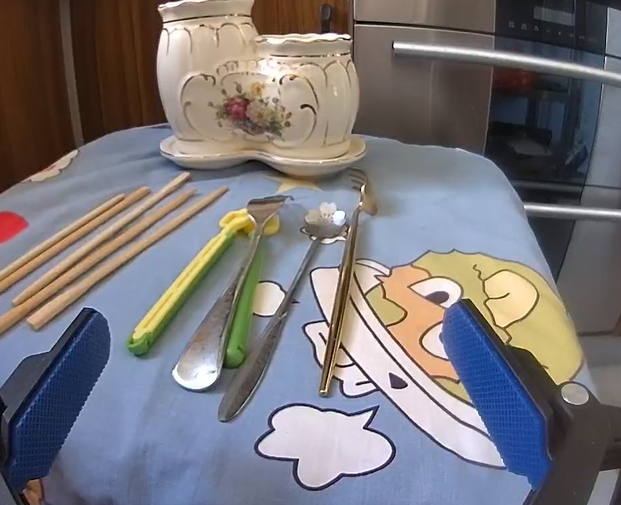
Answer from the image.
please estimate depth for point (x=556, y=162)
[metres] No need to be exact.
0.55 m
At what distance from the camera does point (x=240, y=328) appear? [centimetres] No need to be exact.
18 cm
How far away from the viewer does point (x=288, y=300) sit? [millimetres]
204 mm
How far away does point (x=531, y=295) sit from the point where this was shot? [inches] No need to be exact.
8 in
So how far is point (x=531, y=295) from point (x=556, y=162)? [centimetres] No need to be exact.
46 cm
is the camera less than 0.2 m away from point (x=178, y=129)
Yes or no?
No
